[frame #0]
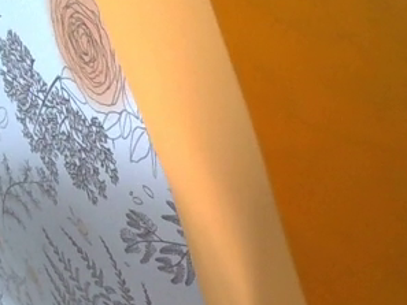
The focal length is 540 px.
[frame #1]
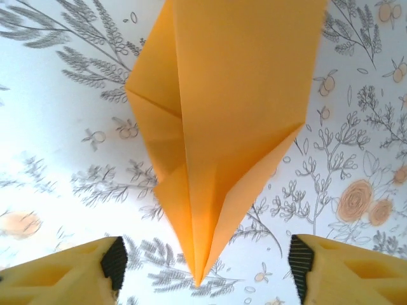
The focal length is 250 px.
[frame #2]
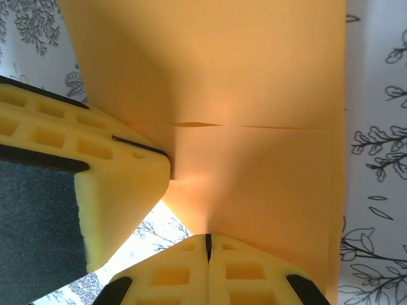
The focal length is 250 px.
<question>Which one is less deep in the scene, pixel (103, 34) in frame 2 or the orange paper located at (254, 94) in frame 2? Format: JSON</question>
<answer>{"value": "orange paper located at (254, 94) in frame 2"}</answer>
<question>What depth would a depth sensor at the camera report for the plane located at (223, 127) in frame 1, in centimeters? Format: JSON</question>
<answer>{"value_cm": 12}</answer>
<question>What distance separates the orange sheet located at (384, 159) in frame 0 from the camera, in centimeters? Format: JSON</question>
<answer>{"value_cm": 8}</answer>
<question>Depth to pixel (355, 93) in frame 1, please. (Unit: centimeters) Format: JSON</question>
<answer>{"value_cm": 17}</answer>
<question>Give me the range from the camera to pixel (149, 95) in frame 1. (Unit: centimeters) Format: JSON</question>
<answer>{"value_cm": 13}</answer>
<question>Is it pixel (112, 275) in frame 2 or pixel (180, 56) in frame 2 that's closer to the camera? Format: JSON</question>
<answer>{"value": "pixel (180, 56) in frame 2"}</answer>
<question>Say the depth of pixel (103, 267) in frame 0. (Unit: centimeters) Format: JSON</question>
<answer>{"value_cm": 23}</answer>
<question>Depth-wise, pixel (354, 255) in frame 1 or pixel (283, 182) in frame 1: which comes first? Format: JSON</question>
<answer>{"value": "pixel (354, 255) in frame 1"}</answer>
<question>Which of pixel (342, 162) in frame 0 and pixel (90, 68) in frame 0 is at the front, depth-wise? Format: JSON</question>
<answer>{"value": "pixel (342, 162) in frame 0"}</answer>
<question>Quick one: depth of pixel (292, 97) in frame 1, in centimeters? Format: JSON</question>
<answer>{"value_cm": 15}</answer>
